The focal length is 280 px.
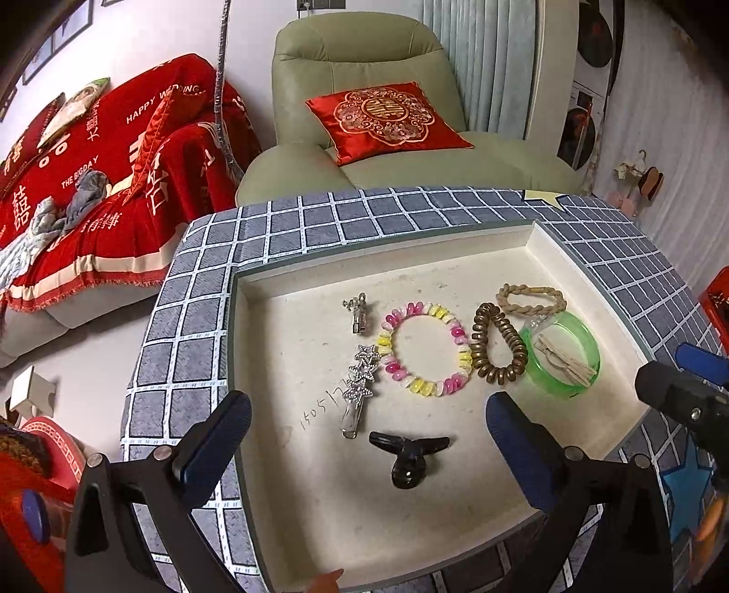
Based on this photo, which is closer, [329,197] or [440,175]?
[329,197]

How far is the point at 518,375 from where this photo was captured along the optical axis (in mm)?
171

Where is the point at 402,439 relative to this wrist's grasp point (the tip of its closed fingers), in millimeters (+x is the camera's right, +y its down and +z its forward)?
(18, 32, 6)

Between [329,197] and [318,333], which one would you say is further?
[329,197]

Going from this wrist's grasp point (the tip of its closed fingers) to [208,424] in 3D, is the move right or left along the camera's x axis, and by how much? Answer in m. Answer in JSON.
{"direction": "left", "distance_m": 0.052}

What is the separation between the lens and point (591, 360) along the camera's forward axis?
0.17m

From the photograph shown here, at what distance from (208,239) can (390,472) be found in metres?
0.30

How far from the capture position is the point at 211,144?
55.6 centimetres

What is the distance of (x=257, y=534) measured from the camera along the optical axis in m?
0.09

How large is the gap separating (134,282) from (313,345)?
0.86 metres

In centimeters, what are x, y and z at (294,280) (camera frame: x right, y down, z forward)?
(-5.8, -2.5, 21.7)

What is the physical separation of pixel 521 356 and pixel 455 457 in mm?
76

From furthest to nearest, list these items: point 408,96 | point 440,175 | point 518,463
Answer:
point 408,96
point 440,175
point 518,463

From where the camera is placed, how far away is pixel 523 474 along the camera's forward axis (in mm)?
68

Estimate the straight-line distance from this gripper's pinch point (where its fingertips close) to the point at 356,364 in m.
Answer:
0.05

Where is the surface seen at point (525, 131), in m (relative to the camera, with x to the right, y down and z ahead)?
(0.671, -0.771, 0.876)

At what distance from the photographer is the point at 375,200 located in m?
0.33

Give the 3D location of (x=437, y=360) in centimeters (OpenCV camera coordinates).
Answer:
(4.7, 3.2, 18.2)

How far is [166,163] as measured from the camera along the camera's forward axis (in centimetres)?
49.9

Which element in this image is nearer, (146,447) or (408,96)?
(146,447)

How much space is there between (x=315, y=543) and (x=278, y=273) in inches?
7.31

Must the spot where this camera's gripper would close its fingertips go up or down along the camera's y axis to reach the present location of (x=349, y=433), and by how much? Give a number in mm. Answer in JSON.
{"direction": "down", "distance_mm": 35}

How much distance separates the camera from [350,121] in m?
0.69

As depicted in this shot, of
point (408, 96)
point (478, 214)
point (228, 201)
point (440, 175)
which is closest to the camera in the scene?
point (478, 214)

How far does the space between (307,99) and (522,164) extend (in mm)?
760

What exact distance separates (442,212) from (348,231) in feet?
0.38

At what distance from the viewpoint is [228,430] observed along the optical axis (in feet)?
0.27
